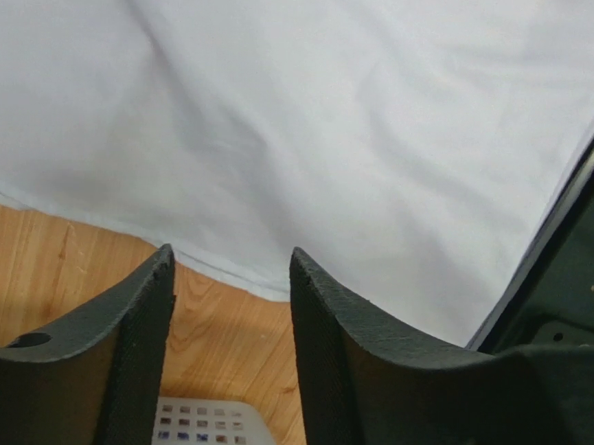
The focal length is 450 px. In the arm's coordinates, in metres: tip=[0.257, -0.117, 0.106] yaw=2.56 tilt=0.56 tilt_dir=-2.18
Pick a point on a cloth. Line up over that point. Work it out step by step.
Cloth: at (237, 104)
Where the gripper would land: (229, 179)
Error right in the image: about 0.003 m
Error up in the image: about 0.040 m
Image right, in the arm's axes = (cos(yaw), sin(yaw)) = (cos(2.56), sin(2.56)) = (-0.836, 0.549)
Image up, in the arm's axes = (-sin(yaw), cos(yaw)) = (-0.549, -0.836)
Move = error right * image right + error up * image up = 0.003 * (-0.836, 0.549) + 0.040 * (-0.549, -0.836) = (-0.024, -0.032) m
Goal = tip + move = (0.257, -0.117) + (-0.024, -0.032) = (0.233, -0.149) m
Length of the move = sqrt((-0.024)^2 + (-0.032)^2) = 0.040 m
Lined up already (within 0.02 m)? 0.040 >= 0.02, so no
